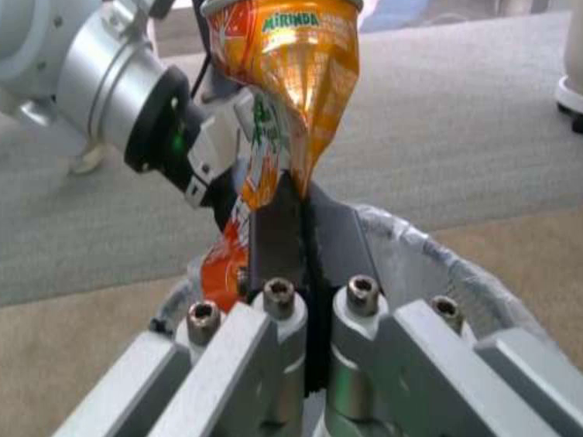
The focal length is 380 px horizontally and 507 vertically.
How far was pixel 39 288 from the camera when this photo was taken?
33.82 inches

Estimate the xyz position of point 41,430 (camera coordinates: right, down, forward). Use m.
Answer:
(-0.419, 0.267, 0.604)

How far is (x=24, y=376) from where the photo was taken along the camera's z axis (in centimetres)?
68.2

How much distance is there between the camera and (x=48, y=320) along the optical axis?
779 millimetres

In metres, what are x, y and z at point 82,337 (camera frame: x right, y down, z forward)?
(-0.432, 0.185, 0.749)

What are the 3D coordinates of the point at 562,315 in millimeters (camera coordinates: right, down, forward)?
(522, 141, 772)

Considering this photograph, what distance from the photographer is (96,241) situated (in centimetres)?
99.1

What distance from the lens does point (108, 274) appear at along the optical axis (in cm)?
89.7

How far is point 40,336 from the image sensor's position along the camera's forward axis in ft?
2.46

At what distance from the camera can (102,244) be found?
0.98 metres

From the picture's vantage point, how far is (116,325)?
77.2cm

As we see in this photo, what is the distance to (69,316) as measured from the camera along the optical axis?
79.1 centimetres
